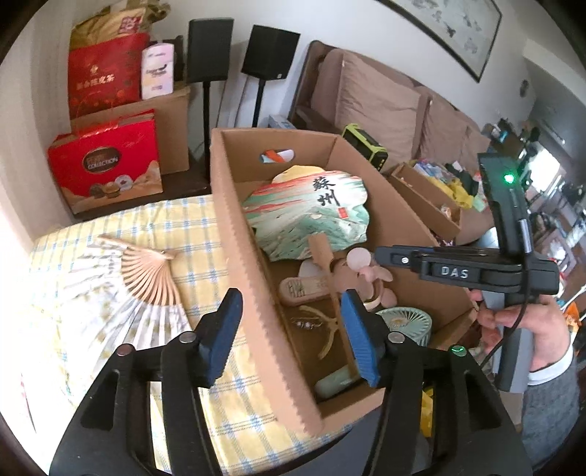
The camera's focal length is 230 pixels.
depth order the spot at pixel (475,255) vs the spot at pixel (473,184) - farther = spot at pixel (473,184)
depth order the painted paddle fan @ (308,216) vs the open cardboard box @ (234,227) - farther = painted paddle fan
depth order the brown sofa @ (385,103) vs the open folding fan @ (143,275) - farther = brown sofa
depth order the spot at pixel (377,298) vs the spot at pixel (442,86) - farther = spot at pixel (442,86)
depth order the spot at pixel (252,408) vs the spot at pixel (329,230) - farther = spot at pixel (329,230)
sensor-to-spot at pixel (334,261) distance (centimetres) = 31
